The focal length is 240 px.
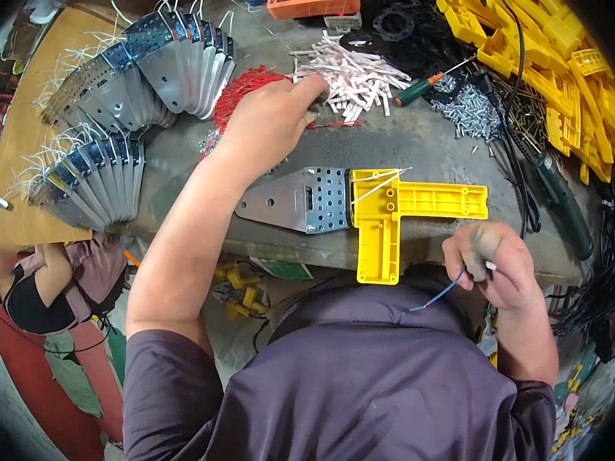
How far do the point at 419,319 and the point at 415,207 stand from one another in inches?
5.61

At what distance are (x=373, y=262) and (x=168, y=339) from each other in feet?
0.767

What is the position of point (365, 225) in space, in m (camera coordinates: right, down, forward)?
(0.063, -0.006, 0.253)

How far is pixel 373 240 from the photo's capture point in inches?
9.84

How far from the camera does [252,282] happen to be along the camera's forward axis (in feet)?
3.516

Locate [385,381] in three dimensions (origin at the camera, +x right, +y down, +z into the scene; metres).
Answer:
(0.066, 0.122, 0.157)

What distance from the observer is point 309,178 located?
0.245 metres

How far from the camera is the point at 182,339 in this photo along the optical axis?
0.682 ft

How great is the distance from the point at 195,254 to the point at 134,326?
114mm

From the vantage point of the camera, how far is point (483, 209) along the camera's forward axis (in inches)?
7.68

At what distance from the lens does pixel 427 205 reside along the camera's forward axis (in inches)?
8.65

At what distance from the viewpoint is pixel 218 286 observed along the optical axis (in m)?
1.132

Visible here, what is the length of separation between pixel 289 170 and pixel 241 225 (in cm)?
8.8

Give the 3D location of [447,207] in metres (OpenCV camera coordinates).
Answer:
(0.145, -0.025, 0.213)

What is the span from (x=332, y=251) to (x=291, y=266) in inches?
3.03

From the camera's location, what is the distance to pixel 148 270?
207 mm

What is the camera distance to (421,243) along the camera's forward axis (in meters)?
0.242
